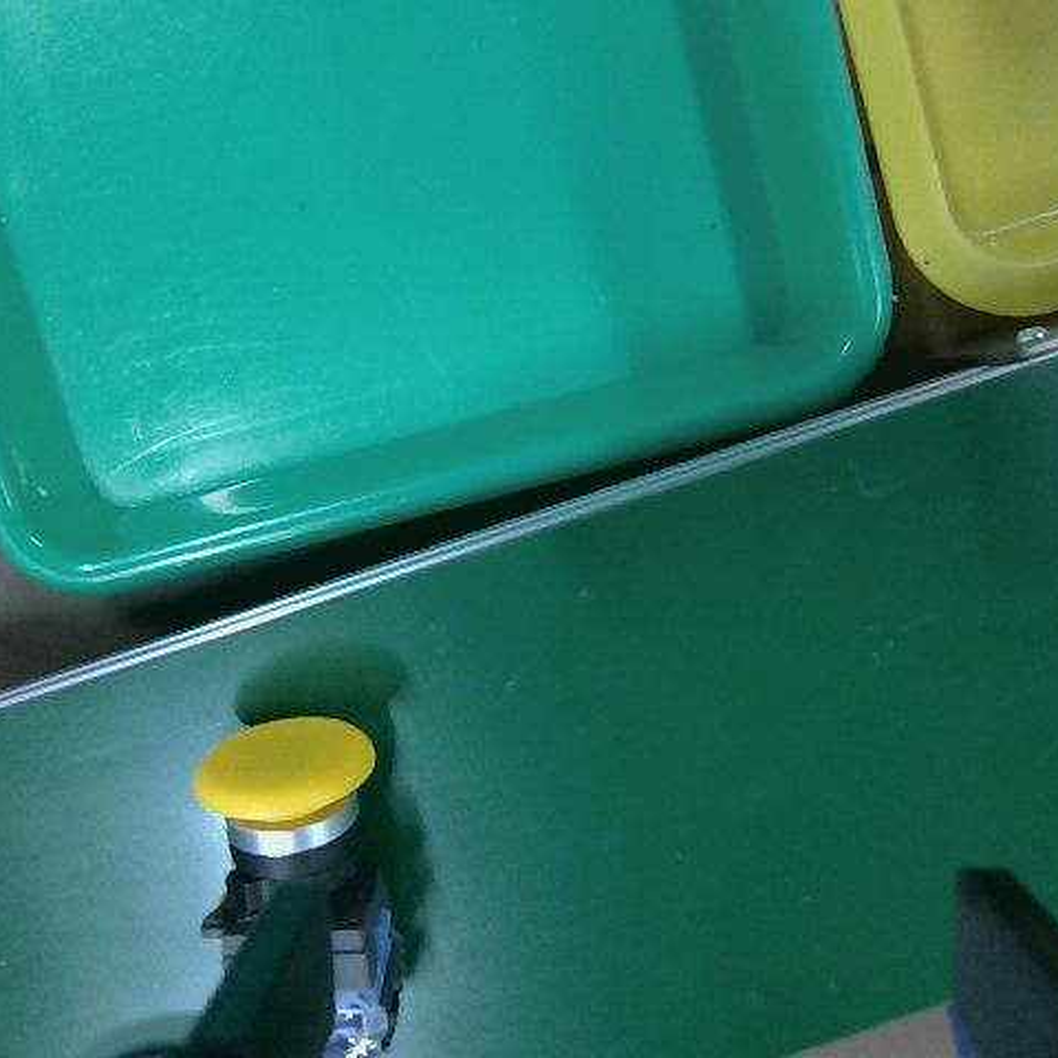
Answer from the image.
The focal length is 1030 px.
Q1. The camera is staying still. Which way should the green tray located at 270,276 move so it's centred from side to side in the photo?
A1. Right

Q2. In the image, does the green tray located at 270,276 appear up or down from the yellow button?
A2. Up

Q3. Toward which side of the image, left or right, must the yellow button move to be horizontally centred?
A3. Right

